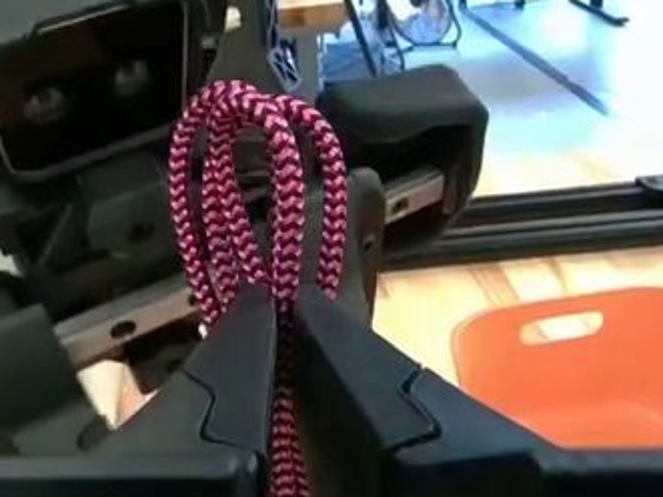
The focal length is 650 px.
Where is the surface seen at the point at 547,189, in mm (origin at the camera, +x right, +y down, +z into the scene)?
(195, -55, 632)

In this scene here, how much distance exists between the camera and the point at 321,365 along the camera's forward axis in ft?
0.27

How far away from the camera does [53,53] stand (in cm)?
11.4

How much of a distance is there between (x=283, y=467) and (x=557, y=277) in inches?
18.29

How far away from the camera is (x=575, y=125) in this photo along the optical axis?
2768mm

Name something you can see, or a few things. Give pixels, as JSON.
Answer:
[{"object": "bundled strands", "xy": [285, 263]}, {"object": "pink-and-black braided USB cable", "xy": [255, 155]}]

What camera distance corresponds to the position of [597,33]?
3837 mm

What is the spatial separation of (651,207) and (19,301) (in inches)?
22.00

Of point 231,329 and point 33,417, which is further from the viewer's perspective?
point 33,417

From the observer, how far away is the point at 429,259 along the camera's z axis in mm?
541

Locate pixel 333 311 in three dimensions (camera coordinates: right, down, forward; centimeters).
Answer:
(0.0, 0.9, 9.6)

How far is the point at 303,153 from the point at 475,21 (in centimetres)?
440.9

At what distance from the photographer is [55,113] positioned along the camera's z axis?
0.416 feet

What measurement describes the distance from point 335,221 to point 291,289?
1.7 cm

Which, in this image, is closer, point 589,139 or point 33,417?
point 33,417

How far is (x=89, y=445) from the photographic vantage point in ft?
0.40

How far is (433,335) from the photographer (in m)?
0.47

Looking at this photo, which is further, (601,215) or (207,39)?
(601,215)
